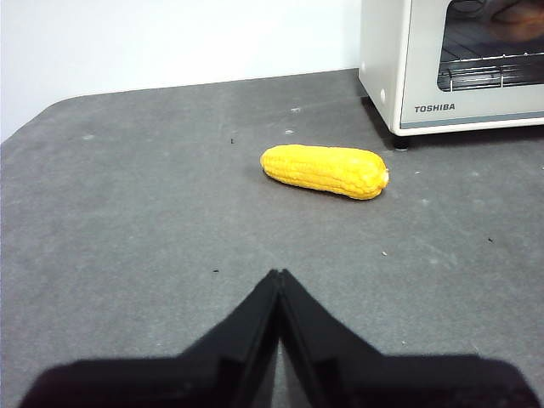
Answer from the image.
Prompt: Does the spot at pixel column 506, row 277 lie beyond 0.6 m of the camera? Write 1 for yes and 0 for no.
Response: 0

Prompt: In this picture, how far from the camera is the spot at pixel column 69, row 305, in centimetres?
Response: The camera is 28.4 cm from the spot at pixel column 69, row 305.

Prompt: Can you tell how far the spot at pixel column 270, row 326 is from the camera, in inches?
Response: Estimated at 4.0 in.

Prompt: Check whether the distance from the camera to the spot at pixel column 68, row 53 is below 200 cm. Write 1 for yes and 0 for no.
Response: 1

